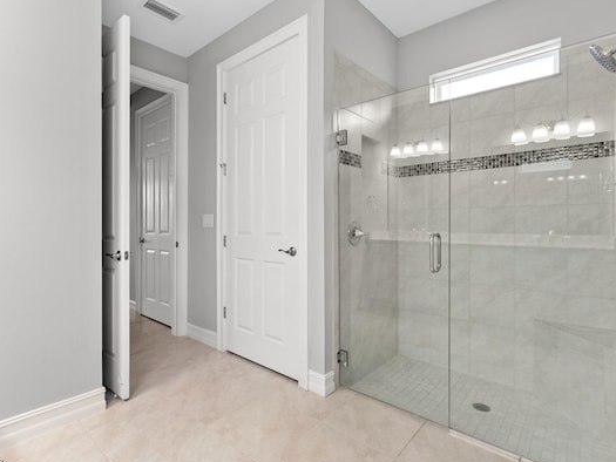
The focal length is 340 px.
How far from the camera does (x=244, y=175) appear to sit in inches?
108

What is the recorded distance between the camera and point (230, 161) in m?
2.85

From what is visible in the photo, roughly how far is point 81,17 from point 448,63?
2562 millimetres

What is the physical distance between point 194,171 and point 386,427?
256 cm

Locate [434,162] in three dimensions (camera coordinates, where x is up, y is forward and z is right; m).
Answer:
(0.41, 2.08, 0.75)

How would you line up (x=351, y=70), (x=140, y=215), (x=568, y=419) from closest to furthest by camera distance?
(x=568, y=419) < (x=351, y=70) < (x=140, y=215)

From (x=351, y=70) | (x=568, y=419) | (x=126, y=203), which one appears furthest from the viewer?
(x=351, y=70)

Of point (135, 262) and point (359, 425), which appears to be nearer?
point (359, 425)

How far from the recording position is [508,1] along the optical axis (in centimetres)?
253

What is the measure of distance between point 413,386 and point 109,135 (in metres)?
2.46

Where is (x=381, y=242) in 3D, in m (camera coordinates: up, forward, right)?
(-0.07, 2.35, 0.50)

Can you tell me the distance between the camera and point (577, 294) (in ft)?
5.57

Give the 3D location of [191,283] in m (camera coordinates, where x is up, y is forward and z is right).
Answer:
(-0.50, 3.26, -1.12)

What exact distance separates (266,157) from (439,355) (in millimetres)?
1760

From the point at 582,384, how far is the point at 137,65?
3730 mm

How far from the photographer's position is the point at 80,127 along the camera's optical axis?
187cm

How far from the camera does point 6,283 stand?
5.40ft

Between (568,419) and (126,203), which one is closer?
(568,419)

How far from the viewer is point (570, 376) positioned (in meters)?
1.69

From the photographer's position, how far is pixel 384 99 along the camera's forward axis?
230 cm

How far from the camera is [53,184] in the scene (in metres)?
1.78

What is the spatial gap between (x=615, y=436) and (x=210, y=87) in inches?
135
